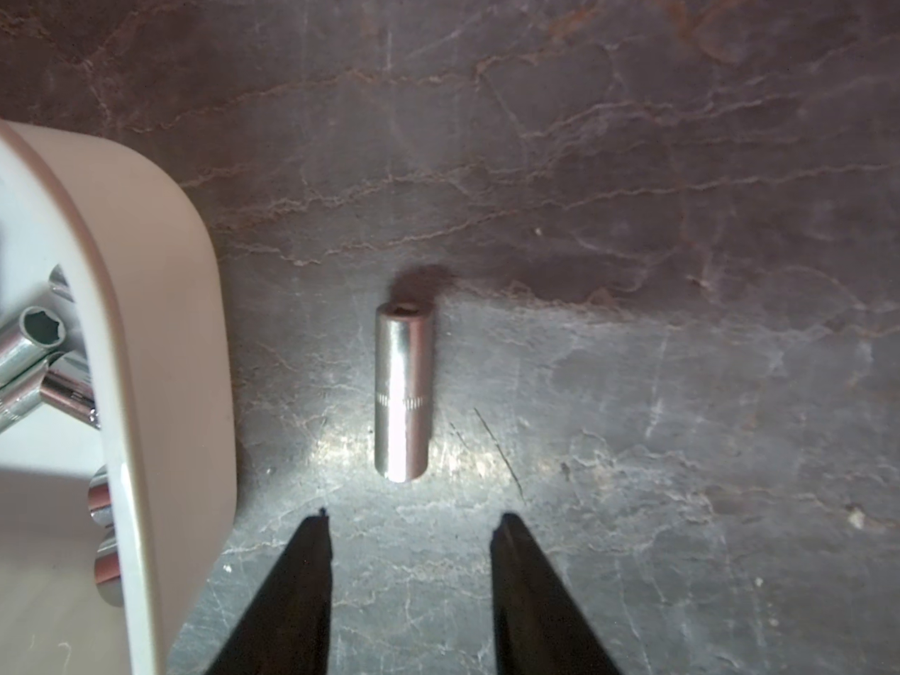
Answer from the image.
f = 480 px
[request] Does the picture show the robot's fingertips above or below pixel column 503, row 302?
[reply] In the picture, the robot's fingertips are below pixel column 503, row 302.
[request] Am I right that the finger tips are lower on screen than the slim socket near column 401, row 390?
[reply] Yes.
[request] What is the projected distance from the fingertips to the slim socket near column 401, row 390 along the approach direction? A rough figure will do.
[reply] About 5 centimeters, forward only.
